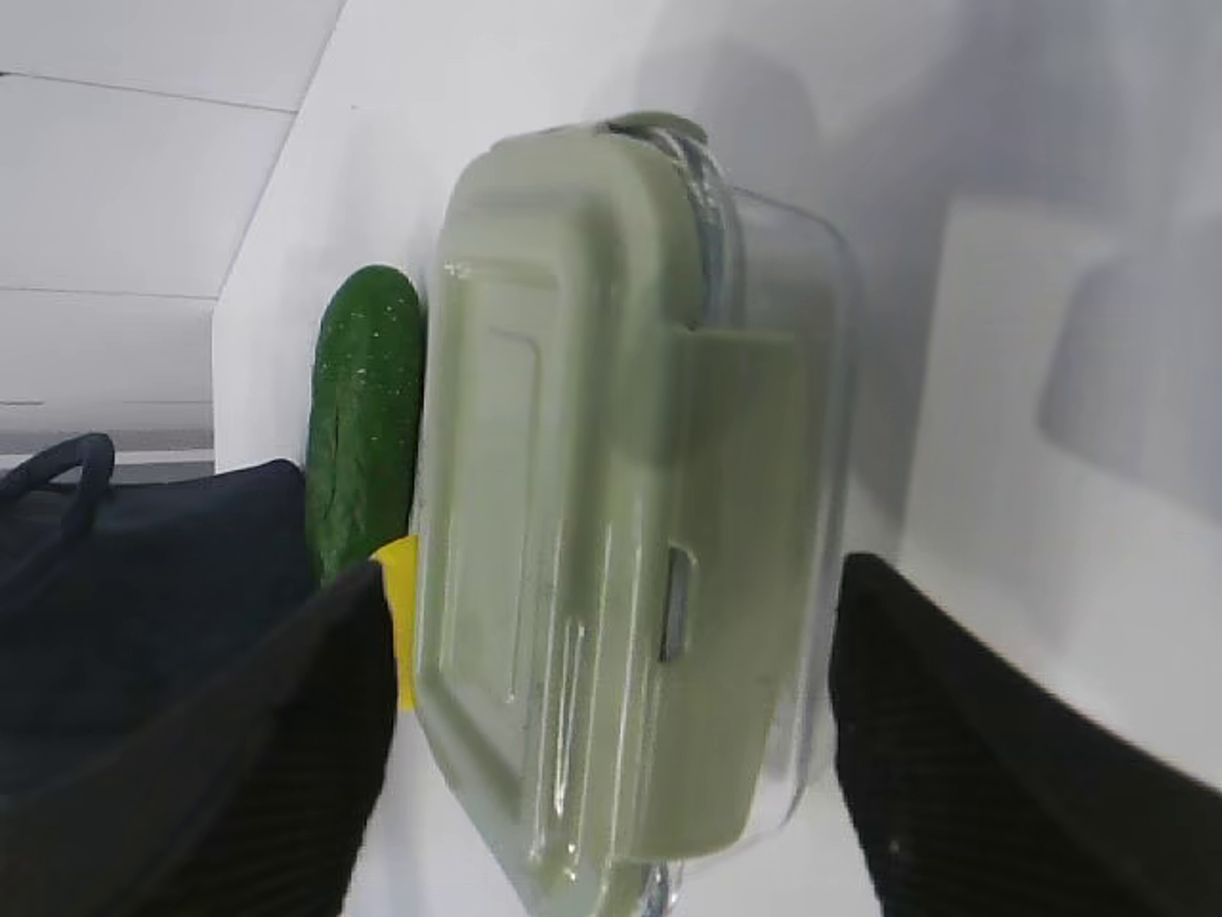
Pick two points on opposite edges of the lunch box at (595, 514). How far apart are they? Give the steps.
Actual size ~ 9.6 cm
Opposite edges: (414, 505), (838, 527)
Size in pixels = sqrt((838 - 414)**2 + (527 - 505)**2) = 425 px
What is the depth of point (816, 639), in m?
0.18
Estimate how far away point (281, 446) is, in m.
0.68
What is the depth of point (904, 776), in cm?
9.4
